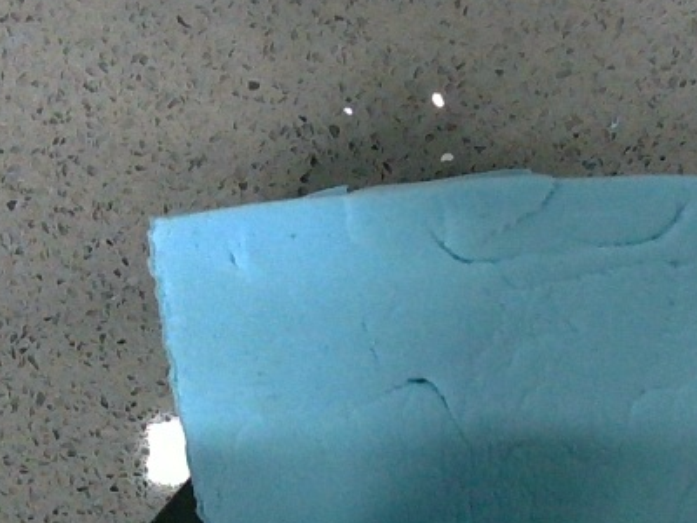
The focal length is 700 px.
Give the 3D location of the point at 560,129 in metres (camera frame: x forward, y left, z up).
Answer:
(0.189, -0.058, 0.036)

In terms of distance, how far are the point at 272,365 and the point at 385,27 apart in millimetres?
146

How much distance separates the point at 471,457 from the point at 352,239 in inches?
0.92

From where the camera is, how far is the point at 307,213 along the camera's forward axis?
6.4 centimetres

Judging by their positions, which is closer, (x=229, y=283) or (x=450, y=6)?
(x=229, y=283)

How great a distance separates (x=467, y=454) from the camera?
0.064m

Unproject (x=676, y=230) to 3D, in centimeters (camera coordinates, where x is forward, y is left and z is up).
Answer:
(6.3, -3.0, 0.3)

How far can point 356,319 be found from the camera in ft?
0.210

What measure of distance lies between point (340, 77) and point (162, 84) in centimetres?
4.7

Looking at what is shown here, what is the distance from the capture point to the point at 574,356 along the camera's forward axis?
0.064m

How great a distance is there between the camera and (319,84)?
0.190 metres

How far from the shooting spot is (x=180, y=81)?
190 millimetres

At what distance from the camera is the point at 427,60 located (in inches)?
7.46

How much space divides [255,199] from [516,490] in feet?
0.447

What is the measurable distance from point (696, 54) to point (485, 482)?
0.553 feet

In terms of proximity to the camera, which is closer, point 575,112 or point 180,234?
point 180,234

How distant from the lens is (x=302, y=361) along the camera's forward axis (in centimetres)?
6.5

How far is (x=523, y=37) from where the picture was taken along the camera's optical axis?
189mm

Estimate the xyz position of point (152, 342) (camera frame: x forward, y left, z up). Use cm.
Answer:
(18.8, 5.2, -2.2)

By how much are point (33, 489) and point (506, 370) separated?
0.545ft

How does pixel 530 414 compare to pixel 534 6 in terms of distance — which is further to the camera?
pixel 534 6
